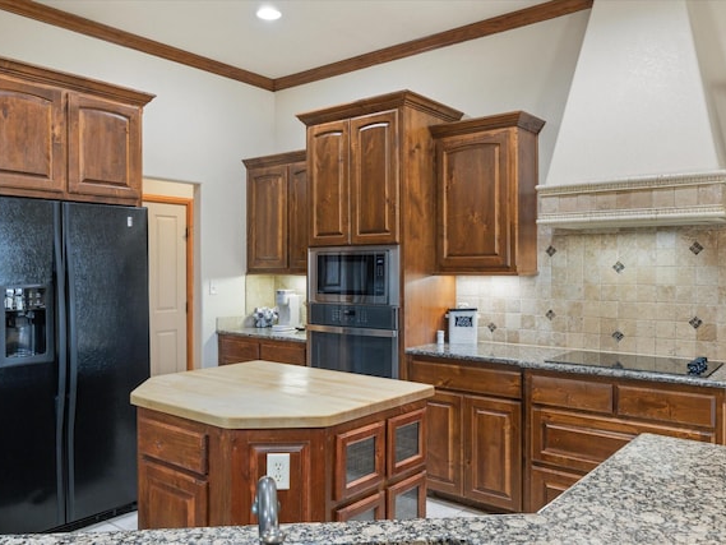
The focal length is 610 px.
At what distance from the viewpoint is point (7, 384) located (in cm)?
302

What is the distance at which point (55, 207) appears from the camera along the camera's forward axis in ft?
10.5

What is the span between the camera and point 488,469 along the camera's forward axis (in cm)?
355

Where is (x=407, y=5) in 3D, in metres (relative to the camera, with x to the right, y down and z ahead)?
(0.29, -1.75, 3.98)

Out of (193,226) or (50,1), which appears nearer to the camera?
(50,1)

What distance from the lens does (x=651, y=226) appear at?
354cm

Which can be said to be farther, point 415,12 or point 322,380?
point 415,12

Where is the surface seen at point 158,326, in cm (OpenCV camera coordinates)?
(-189, 50, 556)

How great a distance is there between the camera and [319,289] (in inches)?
169

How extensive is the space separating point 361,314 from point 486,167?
1.25m

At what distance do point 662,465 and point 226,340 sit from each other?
4081mm

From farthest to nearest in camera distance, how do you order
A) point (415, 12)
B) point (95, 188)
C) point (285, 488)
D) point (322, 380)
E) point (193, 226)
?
point (193, 226) → point (415, 12) → point (95, 188) → point (322, 380) → point (285, 488)

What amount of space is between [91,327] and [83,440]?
2.06ft

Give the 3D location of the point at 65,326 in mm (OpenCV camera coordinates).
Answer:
(-1607, 290, 3238)

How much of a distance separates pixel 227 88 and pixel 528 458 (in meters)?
3.81

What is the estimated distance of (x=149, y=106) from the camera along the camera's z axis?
15.1 feet

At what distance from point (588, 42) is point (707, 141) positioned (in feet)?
2.95

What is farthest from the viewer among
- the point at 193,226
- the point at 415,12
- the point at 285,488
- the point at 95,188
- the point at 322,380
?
the point at 193,226

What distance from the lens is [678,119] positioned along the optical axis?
3080mm

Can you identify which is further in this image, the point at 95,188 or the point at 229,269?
the point at 229,269

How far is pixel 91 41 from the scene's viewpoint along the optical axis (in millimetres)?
4243

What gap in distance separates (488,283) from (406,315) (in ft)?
2.33

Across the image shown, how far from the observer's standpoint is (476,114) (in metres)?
4.30
